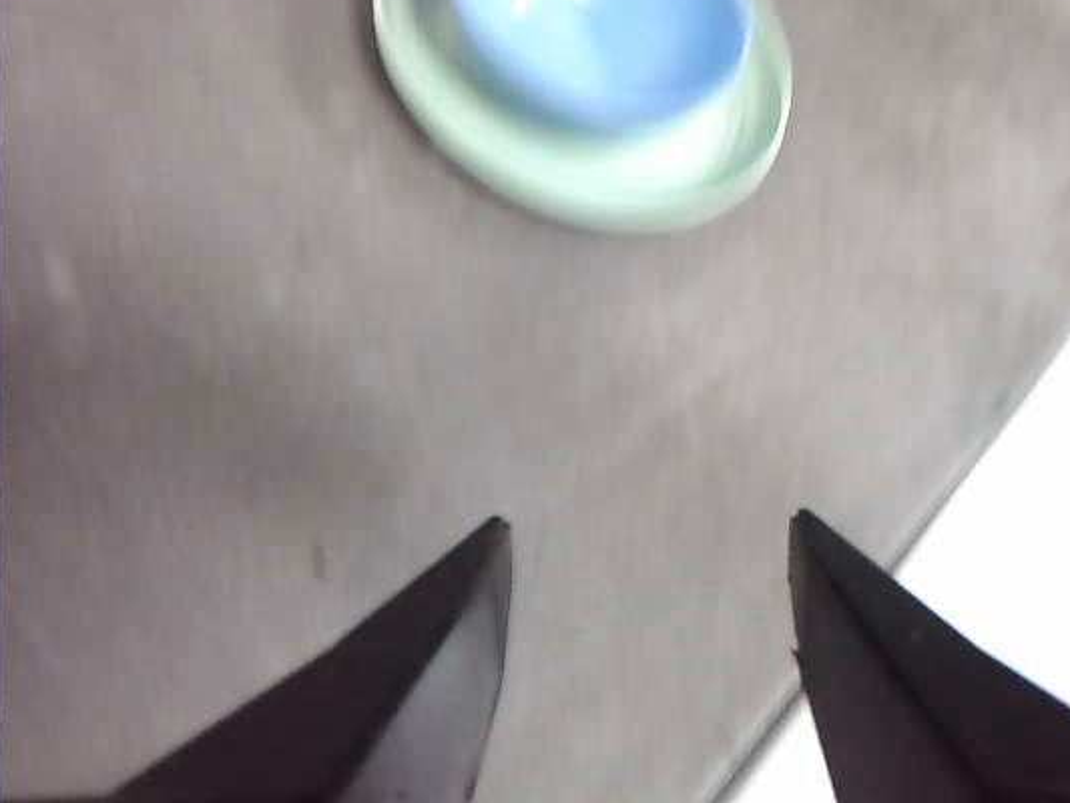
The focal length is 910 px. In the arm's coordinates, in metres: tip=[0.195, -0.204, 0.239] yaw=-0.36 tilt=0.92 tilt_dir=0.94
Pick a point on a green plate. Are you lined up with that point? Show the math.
Green plate: at (671, 175)
Going straight down, the gripper lands at: (443, 722)
Gap right in the image ≈ 0.079 m
Gap up in the image ≈ 0.240 m
Image right, in the arm's axes = (cos(yaw), sin(yaw)) = (cos(-0.36), sin(-0.36)) = (0.936, -0.352)
Image up, in the arm's axes = (-sin(yaw), cos(yaw)) = (0.352, 0.936)
Move = gap right * image right + gap up * image up = 0.079 * (0.936, -0.352) + 0.240 * (0.352, 0.936) = (0.158, 0.197) m
Goal = tip + move = (0.195, -0.204) + (0.158, 0.197) = (0.353, -0.007) m
Distance to move = sqrt(0.158^2 + 0.197^2) = 0.253 m
Lined up (within 0.02 m)? 0.253 >= 0.02, so no
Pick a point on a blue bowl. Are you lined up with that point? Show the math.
Blue bowl: at (605, 9)
Going straight down, the gripper lands at: (443, 722)
Gap right in the image ≈ 0.042 m
Gap up in the image ≈ 0.326 m
Image right, in the arm's axes = (cos(yaw), sin(yaw)) = (cos(-0.36), sin(-0.36)) = (0.936, -0.352)
Image up, in the arm's axes = (-sin(yaw), cos(yaw)) = (0.352, 0.936)
Move = gap right * image right + gap up * image up = 0.042 * (0.936, -0.352) + 0.326 * (0.352, 0.936) = (0.154, 0.290) m
Goal = tip + move = (0.195, -0.204) + (0.154, 0.290) = (0.349, 0.086) m
Distance to move = sqrt(0.154^2 + 0.290^2) = 0.328 m
Lined up (within 0.02 m)? 0.328 >= 0.02, so no
